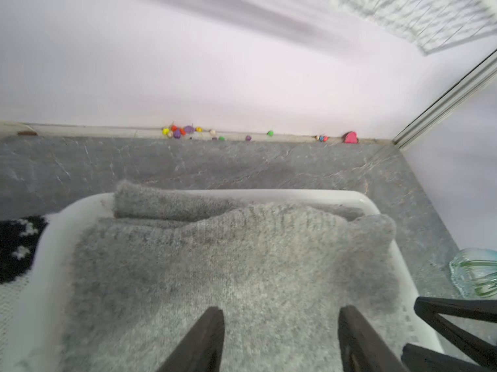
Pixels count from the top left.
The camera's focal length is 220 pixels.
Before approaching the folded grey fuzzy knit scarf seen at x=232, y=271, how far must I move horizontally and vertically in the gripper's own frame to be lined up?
3.5cm to the left, then 4.6cm down
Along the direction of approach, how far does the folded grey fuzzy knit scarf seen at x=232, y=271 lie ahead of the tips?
7.1cm
